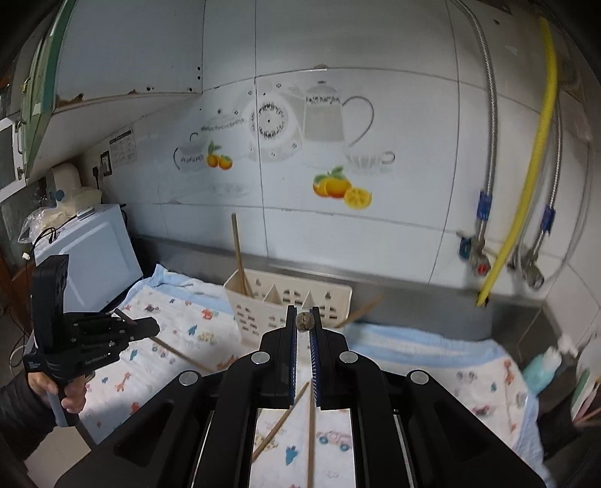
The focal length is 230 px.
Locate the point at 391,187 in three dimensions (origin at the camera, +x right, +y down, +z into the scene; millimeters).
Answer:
(145, -107, 336)

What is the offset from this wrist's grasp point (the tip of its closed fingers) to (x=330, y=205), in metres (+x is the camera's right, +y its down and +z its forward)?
(0.052, -0.121, 0.259)

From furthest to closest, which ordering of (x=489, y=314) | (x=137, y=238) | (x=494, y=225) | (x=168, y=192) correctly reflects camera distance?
(x=137, y=238) → (x=168, y=192) → (x=489, y=314) → (x=494, y=225)

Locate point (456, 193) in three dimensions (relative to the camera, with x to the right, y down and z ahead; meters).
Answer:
(0.250, -0.098, 0.296)

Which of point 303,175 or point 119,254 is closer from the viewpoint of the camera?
point 303,175

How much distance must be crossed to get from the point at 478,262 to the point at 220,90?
52.8 centimetres

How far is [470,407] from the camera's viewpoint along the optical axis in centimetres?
24.8

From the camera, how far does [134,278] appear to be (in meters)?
0.576

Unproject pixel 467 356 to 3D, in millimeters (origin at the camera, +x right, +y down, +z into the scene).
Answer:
(340, 204, 344)

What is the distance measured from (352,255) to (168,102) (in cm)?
50.0

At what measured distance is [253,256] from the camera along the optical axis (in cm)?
49.2

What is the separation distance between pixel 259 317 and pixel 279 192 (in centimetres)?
22.0

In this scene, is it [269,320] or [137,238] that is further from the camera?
[137,238]

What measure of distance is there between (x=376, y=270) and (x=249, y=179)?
296 millimetres

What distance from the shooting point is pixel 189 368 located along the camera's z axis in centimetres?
36.3

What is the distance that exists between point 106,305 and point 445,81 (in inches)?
35.90

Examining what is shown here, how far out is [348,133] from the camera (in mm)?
316

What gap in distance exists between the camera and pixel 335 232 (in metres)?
0.409

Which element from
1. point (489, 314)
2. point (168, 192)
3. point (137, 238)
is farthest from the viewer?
point (137, 238)

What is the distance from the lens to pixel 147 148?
0.458 metres

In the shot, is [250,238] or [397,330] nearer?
[397,330]

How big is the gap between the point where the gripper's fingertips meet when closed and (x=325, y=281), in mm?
311

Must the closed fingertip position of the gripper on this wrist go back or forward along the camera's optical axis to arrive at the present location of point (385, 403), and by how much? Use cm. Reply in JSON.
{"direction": "back", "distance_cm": 7.6}

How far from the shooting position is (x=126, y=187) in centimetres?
56.2

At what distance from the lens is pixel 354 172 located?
34.4cm

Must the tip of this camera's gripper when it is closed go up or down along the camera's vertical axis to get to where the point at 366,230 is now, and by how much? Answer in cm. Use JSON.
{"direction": "up", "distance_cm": 8.0}

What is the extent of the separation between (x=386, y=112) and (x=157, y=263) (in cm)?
70.7
